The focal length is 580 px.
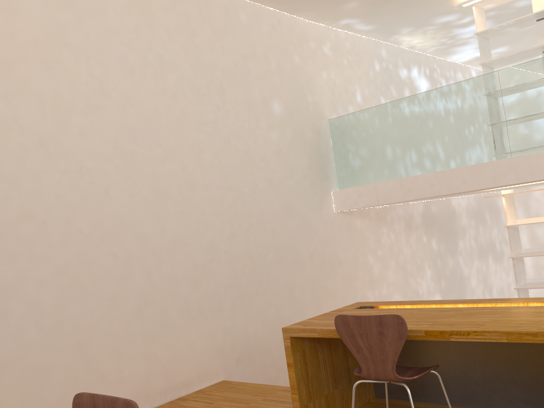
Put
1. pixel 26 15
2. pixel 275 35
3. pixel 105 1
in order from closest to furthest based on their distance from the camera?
1. pixel 26 15
2. pixel 105 1
3. pixel 275 35

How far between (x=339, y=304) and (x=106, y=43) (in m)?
3.36

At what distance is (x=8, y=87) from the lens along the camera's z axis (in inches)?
145

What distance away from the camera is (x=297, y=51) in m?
5.99

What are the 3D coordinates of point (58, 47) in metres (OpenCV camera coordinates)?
(-1.47, -1.07, 3.97)

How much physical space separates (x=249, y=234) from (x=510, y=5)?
4.18 m

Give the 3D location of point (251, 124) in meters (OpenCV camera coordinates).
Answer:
(-0.19, -0.73, 5.31)

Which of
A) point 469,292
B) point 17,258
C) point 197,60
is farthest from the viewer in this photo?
point 469,292

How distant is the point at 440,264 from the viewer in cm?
770

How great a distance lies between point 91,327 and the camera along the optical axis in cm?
386

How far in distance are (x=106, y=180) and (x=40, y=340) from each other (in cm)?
117

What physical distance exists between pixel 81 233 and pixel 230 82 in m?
2.03

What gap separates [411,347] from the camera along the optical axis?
11.3ft

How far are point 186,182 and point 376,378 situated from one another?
97.5 inches

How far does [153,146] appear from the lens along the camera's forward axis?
4.45 meters

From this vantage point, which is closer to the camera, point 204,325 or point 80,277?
point 80,277

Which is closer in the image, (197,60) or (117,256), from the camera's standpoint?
(117,256)

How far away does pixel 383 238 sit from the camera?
6731mm

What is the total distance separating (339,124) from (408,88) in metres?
2.06

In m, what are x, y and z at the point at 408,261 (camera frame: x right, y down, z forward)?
(1.67, 0.70, 7.08)

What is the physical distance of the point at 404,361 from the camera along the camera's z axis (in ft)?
11.5

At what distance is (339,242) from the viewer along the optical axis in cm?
607

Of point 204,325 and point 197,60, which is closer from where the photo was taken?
point 204,325
